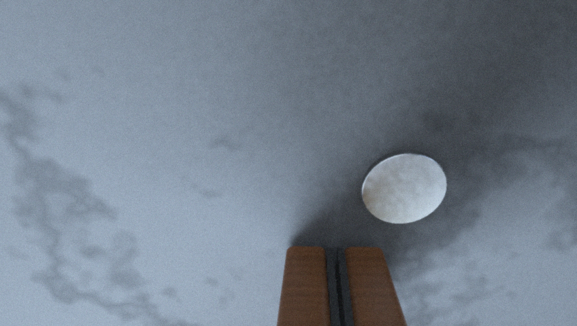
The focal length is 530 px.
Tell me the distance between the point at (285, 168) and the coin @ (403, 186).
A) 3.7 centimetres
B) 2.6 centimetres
B
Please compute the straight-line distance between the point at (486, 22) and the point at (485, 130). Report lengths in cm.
2.3 centimetres
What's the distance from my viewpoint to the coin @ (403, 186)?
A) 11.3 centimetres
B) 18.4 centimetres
A
